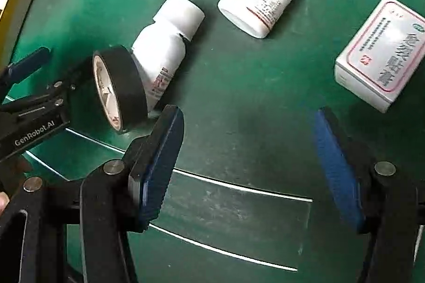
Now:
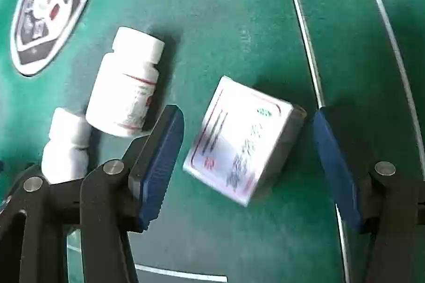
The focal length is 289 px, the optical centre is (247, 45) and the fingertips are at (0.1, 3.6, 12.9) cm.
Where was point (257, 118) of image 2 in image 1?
[413, 30]
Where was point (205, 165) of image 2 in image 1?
[361, 61]
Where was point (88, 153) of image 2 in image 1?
[187, 46]
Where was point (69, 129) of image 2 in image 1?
[179, 15]
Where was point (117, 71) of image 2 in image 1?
out of view
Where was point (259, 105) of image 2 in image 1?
[416, 21]
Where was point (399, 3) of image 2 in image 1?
out of view
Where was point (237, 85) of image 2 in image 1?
[398, 3]
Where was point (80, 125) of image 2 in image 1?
[193, 14]
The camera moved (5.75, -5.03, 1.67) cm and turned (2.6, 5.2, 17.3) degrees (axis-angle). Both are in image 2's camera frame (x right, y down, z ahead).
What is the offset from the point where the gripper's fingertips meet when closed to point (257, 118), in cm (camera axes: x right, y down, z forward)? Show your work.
Same point in image 1: (413, 30)
Lens distortion: too large to triangulate
Estimated depth ≈ 10.9 cm
Right of the camera = (x − centre x) × depth / focal length = (257 − 247) × 10.9 / 289 = 0.4 cm
Down from the camera = (y − centre y) × depth / focal length = (118 − 45) × 10.9 / 289 = 2.8 cm
Offset = (right, down, depth) − fingertips = (0.4, 2.8, 10.9) − (0.1, 3.6, 12.9) = (0.3, -0.8, -2.0) cm
Between the fingers? maybe
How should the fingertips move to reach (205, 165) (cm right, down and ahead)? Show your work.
Same point in image 1: (361, 61)
Lens distortion: too large to triangulate
Estimated depth ≈ 11.0 cm
Right of the camera ≈ -1.7 cm
Down from the camera ≈ 4.9 cm
Offset = (right, down, depth) − fingertips = (-1.7, 4.9, 11.0) − (0.1, 3.6, 12.9) = (-1.8, 1.3, -1.9) cm
Between the fingers? yes
